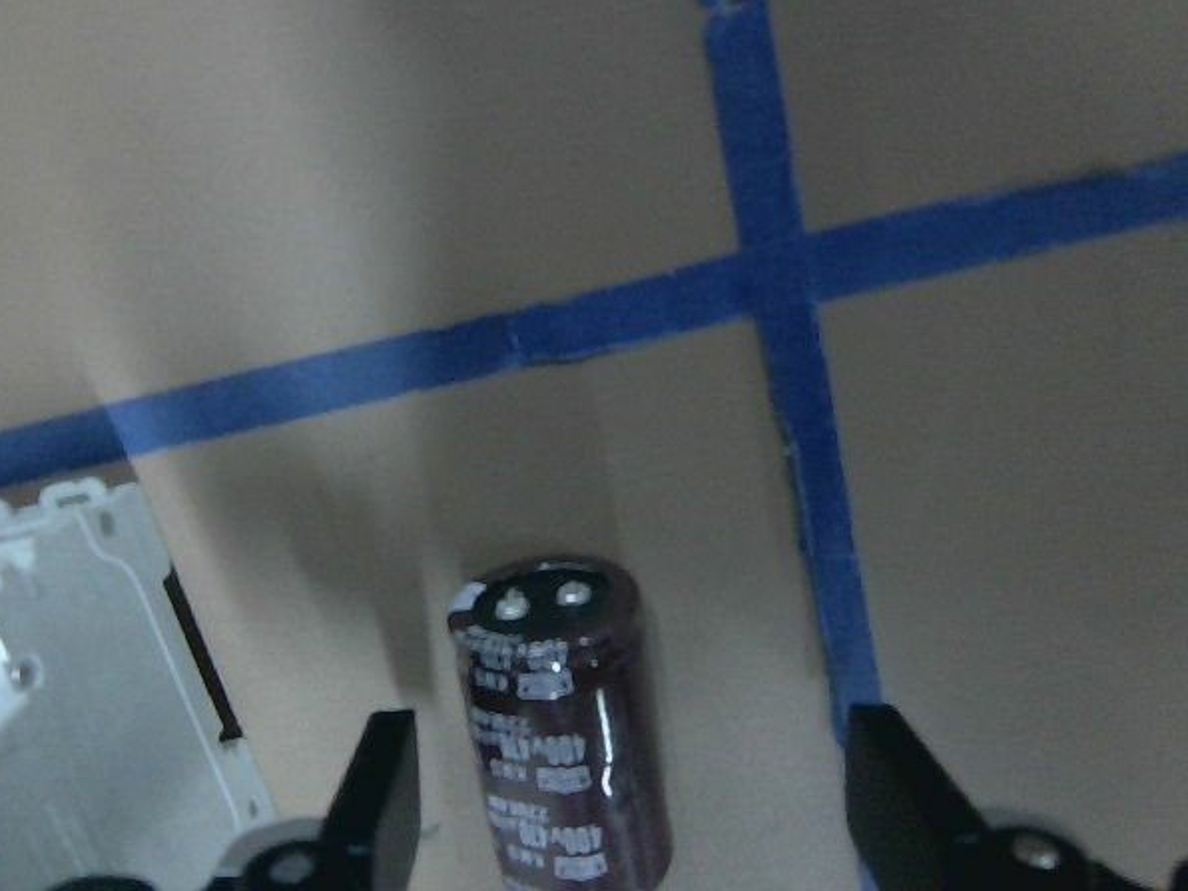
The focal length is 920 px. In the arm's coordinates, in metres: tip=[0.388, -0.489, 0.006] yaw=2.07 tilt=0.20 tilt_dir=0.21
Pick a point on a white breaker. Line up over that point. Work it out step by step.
White breaker: at (30, 712)
Spot straight below the gripper: (626, 747)
Offset right in the image ≈ -0.079 m
Offset up in the image ≈ 0.030 m
Image right, in the arm's axes = (cos(yaw), sin(yaw)) = (cos(2.07), sin(2.07)) = (-0.479, 0.878)
Image up, in the arm's axes = (-sin(yaw), cos(yaw)) = (-0.878, -0.479)
Move = offset right × image right + offset up × image up = -0.079 × (-0.479, 0.878) + 0.030 × (-0.878, -0.479) = (0.012, -0.084) m
Goal = tip + move = (0.388, -0.489) + (0.012, -0.084) = (0.400, -0.573) m
Distance to move = √(0.012² + (-0.084)²) = 0.085 m
Already lined up (within 0.02 m)? 0.085 ≥ 0.02, so no
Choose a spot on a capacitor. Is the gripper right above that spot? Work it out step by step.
Capacitor: at (563, 722)
Spot straight below the gripper: (626, 747)
Offset right in the image ≈ -0.010 m
Offset up in the image ≈ 0.020 m
Image right, in the arm's axes = (cos(yaw), sin(yaw)) = (cos(2.07), sin(2.07)) = (-0.479, 0.878)
Image up, in the arm's axes = (-sin(yaw), cos(yaw)) = (-0.878, -0.479)
Move = offset right × image right + offset up × image up = -0.010 × (-0.479, 0.878) + 0.020 × (-0.878, -0.479) = (-0.013, -0.018) m
Goal = tip + move = (0.388, -0.489) + (-0.013, -0.018) = (0.375, -0.507) m
Distance to move = √((-0.013)² + (-0.018)²) = 0.022 m
Lined up (within 0.02 m)? 0.022 ≥ 0.02, so no
